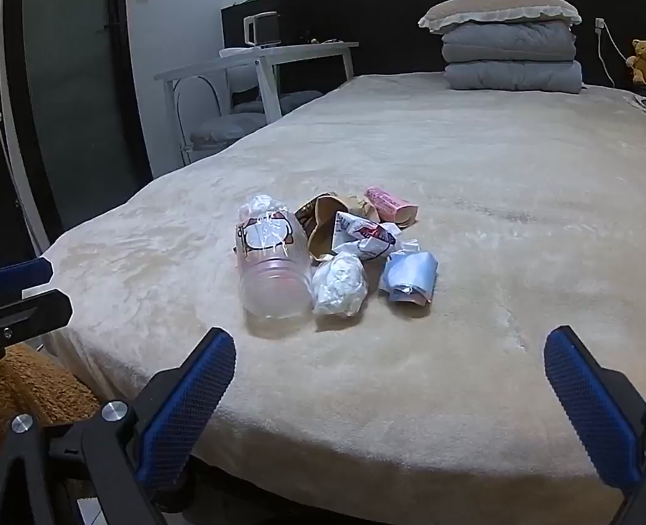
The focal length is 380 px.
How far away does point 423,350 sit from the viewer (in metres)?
0.277

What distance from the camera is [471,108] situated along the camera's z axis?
0.949 metres

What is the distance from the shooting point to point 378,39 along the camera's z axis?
1.842 meters

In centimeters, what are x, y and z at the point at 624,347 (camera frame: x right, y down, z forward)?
(22.5, 7.3, 21.9)

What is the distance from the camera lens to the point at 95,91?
1.425 meters

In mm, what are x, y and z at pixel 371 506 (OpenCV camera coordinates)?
(32, 208, 274)

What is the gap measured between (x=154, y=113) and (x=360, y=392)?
201.4 centimetres

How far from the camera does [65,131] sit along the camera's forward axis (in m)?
1.331

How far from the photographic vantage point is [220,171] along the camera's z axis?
0.653 m

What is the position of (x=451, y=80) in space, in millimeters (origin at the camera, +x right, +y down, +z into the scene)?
(531, -776, 1417)

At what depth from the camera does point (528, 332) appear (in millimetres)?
260

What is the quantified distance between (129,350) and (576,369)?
35.7 cm

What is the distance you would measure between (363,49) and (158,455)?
2223 millimetres

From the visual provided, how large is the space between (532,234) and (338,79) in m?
1.957

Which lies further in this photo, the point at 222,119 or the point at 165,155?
the point at 165,155

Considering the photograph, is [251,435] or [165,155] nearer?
[251,435]

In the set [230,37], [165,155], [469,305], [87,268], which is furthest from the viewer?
[230,37]

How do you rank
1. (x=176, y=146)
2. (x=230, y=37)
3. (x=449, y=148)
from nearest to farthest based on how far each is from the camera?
(x=449, y=148) → (x=176, y=146) → (x=230, y=37)

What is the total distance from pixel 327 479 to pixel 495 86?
1.541 meters

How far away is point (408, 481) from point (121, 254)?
1.396 feet

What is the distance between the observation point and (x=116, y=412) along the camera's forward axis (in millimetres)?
75

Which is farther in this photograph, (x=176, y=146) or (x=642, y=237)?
(x=176, y=146)

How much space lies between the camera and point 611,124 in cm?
72.8
